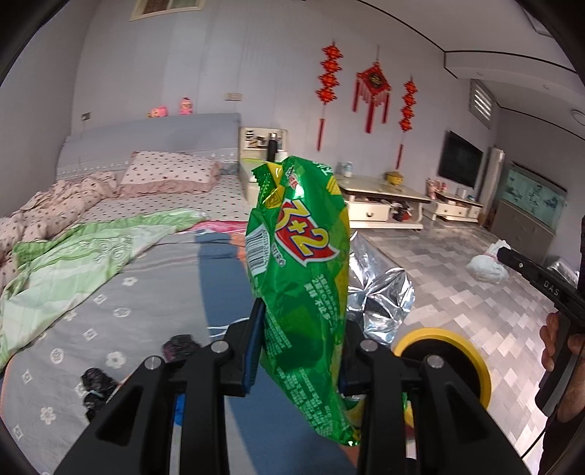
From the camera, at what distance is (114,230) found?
0.713 metres

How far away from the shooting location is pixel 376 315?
0.115m

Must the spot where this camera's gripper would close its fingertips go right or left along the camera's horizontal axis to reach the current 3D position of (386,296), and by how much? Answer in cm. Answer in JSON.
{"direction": "right", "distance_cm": 5.4}

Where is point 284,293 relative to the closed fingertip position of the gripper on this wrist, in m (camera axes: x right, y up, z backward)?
(-0.003, 0.016, 0.037)

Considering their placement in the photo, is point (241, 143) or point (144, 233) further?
point (241, 143)

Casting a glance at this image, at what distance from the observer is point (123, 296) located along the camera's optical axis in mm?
464

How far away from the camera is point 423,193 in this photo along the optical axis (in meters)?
3.138

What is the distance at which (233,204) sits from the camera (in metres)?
1.205

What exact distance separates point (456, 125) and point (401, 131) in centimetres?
144.6

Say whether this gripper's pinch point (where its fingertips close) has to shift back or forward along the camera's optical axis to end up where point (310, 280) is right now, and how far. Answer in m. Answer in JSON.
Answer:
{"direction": "back", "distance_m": 0.043}

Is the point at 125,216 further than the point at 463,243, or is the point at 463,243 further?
the point at 463,243

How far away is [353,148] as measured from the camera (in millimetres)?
2454

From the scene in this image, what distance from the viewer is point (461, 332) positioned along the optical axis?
1083 millimetres

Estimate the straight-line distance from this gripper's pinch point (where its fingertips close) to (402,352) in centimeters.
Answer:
39.3

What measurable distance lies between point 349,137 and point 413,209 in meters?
1.186

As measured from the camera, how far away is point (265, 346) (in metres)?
0.101

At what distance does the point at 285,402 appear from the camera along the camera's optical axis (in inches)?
12.02

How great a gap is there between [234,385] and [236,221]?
0.993 meters

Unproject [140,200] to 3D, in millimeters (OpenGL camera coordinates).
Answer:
(-1017, 329, -1229)

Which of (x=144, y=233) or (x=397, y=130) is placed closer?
(x=144, y=233)

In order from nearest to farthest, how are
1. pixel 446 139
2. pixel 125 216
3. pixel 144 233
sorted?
pixel 144 233 < pixel 125 216 < pixel 446 139

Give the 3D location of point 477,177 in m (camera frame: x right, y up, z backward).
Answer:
(3.917, 1.516, -3.377)

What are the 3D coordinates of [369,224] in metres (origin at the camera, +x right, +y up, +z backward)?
(0.786, 0.254, -2.209)

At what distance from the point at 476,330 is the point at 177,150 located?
2711 millimetres

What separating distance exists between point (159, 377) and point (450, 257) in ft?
8.743

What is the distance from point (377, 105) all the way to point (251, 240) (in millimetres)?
2945

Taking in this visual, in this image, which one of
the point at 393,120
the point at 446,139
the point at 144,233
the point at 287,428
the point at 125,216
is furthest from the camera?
the point at 446,139
